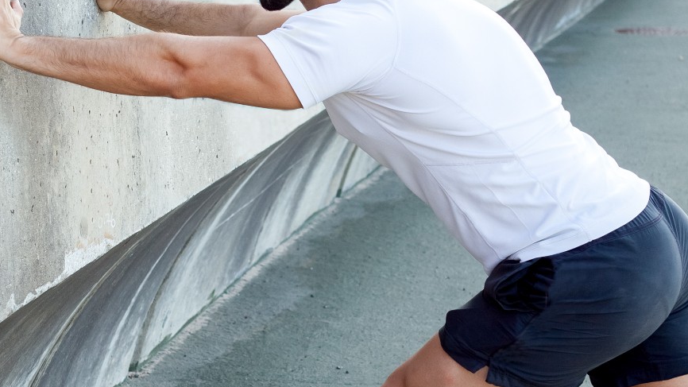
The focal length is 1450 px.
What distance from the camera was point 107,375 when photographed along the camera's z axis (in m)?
4.87

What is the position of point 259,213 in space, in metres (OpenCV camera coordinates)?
(-0.36, 0.09, 6.16)

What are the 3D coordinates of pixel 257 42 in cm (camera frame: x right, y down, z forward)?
(-16, -28, 270)

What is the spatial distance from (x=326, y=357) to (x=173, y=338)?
61cm

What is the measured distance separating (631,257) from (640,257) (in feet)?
0.07

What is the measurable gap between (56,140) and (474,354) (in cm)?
116

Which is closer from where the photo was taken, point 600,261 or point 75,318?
point 600,261

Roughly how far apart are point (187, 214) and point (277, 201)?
1.69 m

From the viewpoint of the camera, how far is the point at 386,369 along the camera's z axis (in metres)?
5.27

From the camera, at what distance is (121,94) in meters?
3.43

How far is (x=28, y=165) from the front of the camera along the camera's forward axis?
10.7ft

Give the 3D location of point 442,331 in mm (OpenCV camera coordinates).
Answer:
(202, 283, 2947)

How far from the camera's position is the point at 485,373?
113 inches

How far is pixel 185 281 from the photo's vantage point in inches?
214

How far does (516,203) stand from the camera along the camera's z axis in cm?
282

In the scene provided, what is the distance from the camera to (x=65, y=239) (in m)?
3.45

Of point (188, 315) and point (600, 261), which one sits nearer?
point (600, 261)

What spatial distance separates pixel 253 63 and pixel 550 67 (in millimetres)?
9285

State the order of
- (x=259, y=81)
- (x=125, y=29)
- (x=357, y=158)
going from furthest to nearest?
(x=357, y=158)
(x=125, y=29)
(x=259, y=81)

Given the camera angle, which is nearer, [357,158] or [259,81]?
[259,81]

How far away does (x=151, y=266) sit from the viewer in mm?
4794

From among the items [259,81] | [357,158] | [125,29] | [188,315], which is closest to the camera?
[259,81]

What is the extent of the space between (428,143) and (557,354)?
0.49 m
